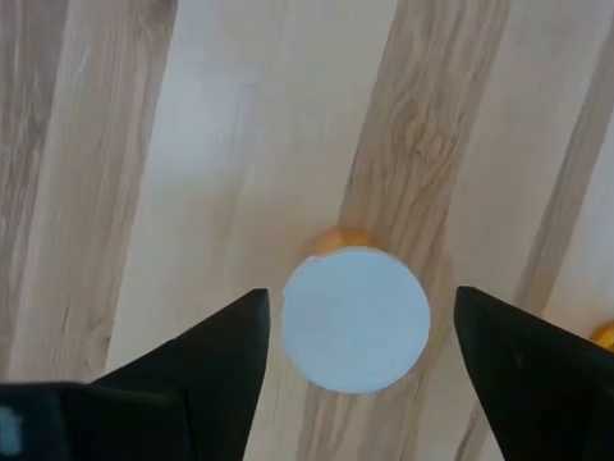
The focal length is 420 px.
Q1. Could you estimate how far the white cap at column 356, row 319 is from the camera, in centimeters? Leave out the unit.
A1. 12.4

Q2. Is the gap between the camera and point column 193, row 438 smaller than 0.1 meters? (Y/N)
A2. Y

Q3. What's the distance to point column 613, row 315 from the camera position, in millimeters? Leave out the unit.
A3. 193

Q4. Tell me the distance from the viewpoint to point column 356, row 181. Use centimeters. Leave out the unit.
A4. 18.6

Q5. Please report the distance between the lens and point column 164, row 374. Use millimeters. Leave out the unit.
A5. 64

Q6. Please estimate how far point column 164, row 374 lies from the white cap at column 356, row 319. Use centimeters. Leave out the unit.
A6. 7.1

